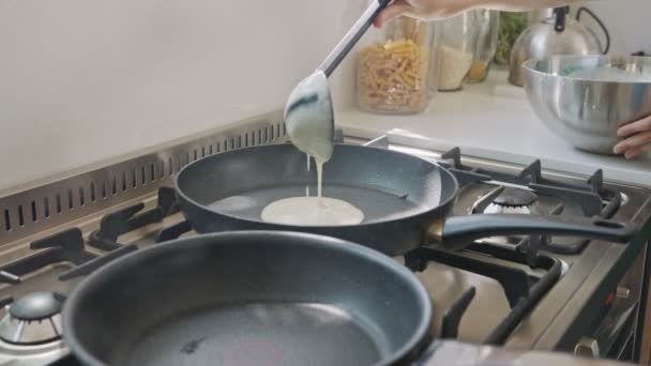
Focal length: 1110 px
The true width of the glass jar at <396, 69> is 0.11 meters.
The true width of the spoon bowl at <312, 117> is 0.05 meters.
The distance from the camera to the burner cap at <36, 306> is 0.99 meters.
